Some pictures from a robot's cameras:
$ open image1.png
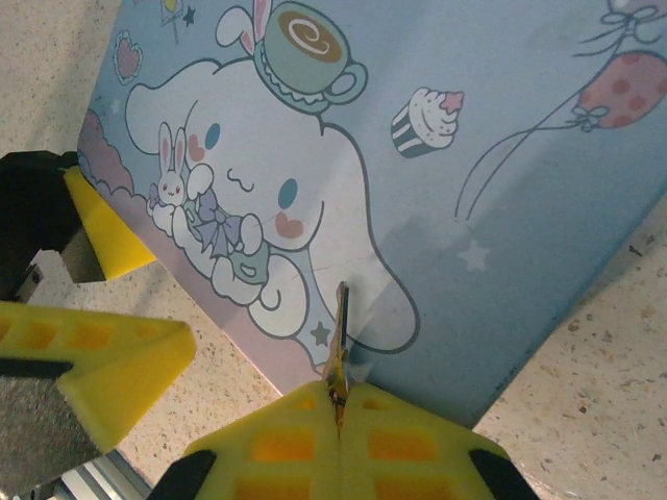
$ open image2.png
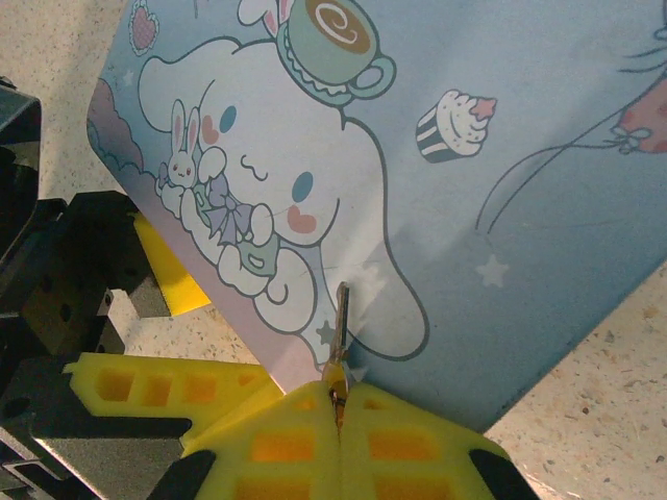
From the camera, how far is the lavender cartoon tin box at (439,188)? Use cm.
around 8.3 cm
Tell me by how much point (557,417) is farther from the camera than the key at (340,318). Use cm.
around 4.3 cm
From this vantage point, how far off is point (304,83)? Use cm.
around 10.2 cm
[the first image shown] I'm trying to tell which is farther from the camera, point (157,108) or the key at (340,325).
point (157,108)
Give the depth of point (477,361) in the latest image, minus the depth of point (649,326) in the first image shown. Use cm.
-4.6 cm
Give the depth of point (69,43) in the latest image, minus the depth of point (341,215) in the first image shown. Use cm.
22.1 cm
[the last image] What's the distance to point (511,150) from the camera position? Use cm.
around 7.5 cm
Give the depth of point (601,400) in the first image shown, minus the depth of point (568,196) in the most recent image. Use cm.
6.1 cm
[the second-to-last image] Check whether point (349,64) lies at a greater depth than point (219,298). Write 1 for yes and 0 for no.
0
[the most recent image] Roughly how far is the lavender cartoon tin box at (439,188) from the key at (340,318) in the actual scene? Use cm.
around 3.7 cm
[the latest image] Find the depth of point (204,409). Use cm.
around 11.4 cm
